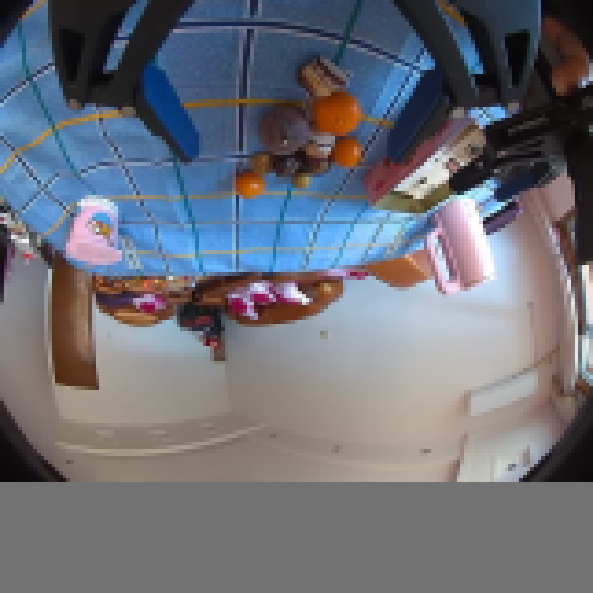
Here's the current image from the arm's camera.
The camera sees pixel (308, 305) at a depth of 2.65 meters.
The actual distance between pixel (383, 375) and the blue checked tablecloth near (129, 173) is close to 2.83 meters.
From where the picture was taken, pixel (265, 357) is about 3.23 meters away.
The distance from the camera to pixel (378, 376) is 2.09 meters.
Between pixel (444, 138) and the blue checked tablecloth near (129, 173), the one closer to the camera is pixel (444, 138).
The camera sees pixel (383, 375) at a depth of 2.05 meters.
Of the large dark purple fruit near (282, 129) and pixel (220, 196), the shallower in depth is the large dark purple fruit near (282, 129).
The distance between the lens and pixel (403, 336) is 2.06 meters.
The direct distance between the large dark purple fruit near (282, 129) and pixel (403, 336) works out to 2.57 meters.
